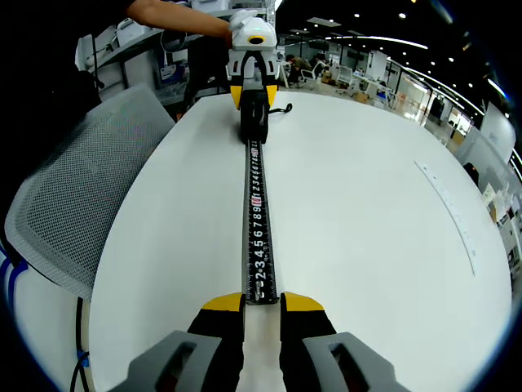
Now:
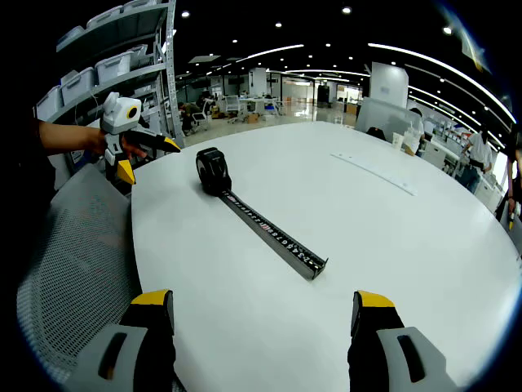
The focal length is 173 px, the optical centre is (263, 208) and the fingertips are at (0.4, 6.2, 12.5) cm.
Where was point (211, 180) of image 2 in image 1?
[245, 125]
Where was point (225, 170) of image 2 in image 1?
[263, 117]
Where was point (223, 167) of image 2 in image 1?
[261, 113]
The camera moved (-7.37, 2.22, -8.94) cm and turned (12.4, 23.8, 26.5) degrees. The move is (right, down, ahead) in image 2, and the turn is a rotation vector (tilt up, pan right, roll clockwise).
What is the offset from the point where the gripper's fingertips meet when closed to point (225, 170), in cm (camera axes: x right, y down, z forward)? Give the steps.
In image 1: (263, 117)
Lens distortion: small
Without the rotation = (263, 117) rotated by (-12.4, -23.8, -26.5) degrees = (156, 178)
Disparity in x = 156 − 225 = -69 px
Pixels from centre = 156 − 263 = -107 px
Depth = (focal length × move right − pixels from centre × move ahead) / disparity = (173 × (-7.37) − (-107) × (-8.94)) / (-69) = (-1275.01 − 956.58) / (-69) = -2231.59 / (-69) = 32.3 cm
Right of the camera ≈ -7.3 cm
Down from the camera ≈ -7.5 cm
Offset = (right, down, depth) − fingertips = (-7.3, -7.5, 32.3) − (0.4, 6.2, 12.5) = (-7.7, -13.7, 19.8) cm
If I closed now, would that point be between the fingertips? no
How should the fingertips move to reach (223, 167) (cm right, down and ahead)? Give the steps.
In image 1: (261, 113)
Lens distortion: significant, but it mostly cancels in the depth
Without the rotation = (261, 113) rotated by (-12.4, -23.8, -26.5) degrees = (152, 175)
Disparity in x = 152 − 223 = -71 px
Pixels from centre = 152 − 263 = -111 px
Depth = (focal length × move right − pixels from centre × move ahead) / disparity = (173 × (-7.37) − (-111) × (-8.94)) / (-71) = (-1275.01 − 992.34) / (-71) = -2267.35 / (-71) = 31.9 cm
Right of the camera ≈ -7.5 cm
Down from the camera ≈ -7.9 cm
Offset = (right, down, depth) − fingertips = (-7.5, -7.9, 31.9) − (0.4, 6.2, 12.5) = (-7.9, -14.1, 19.4) cm
If I closed now, would that point be between the fingertips? no
